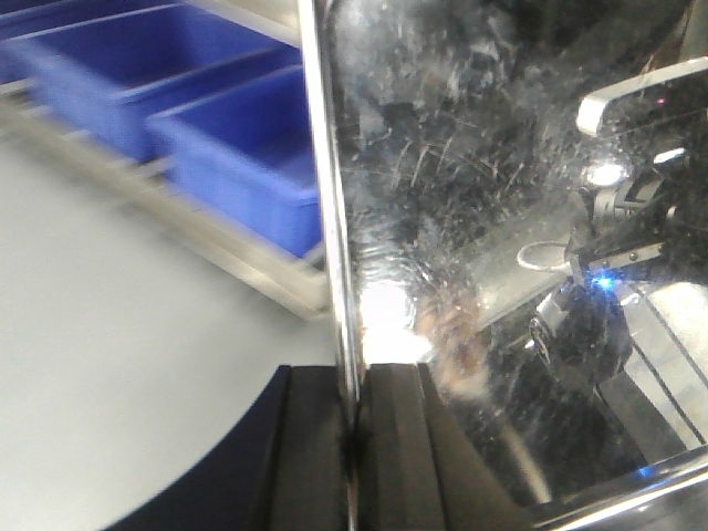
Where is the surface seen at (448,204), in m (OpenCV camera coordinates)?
(0.027, -0.009, 0.138)

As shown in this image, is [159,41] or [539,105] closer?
[539,105]

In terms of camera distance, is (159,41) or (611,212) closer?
(611,212)

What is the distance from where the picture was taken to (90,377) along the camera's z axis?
1031 millimetres

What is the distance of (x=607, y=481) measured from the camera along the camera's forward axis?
0.574ft

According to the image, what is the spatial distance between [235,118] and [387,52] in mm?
1180

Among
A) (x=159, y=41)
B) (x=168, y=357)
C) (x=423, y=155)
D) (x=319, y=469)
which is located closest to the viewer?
(x=319, y=469)

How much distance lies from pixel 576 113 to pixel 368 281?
70 mm

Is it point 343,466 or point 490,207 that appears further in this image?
point 490,207

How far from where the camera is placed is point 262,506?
0.220 ft

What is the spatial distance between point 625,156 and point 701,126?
29mm

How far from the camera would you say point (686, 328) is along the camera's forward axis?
0.18 m

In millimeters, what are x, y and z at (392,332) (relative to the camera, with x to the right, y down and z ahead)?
(13, 23, 136)

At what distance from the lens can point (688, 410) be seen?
0.19m

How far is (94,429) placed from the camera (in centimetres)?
102.3

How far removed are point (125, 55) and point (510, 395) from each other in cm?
157.8

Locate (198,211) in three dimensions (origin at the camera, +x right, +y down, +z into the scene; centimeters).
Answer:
(-31.8, -6.6, 122.8)

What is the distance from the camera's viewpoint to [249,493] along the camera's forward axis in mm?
68

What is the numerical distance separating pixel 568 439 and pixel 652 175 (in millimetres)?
80

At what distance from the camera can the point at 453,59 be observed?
0.432ft

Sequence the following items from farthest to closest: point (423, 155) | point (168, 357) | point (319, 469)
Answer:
1. point (168, 357)
2. point (423, 155)
3. point (319, 469)

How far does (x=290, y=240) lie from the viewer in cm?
113.1

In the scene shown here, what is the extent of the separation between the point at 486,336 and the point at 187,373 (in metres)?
0.97
